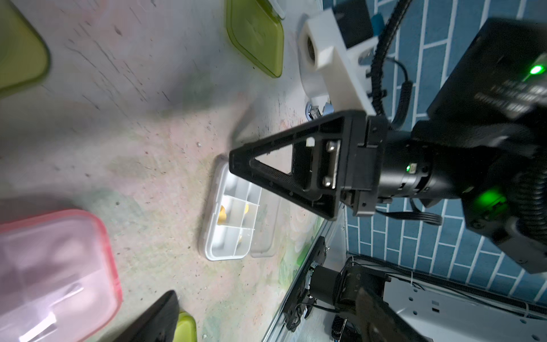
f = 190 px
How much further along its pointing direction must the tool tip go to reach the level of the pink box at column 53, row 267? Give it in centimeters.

0.6 centimeters forward.

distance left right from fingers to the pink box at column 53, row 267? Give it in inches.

Looks like 4.3 inches to the left.

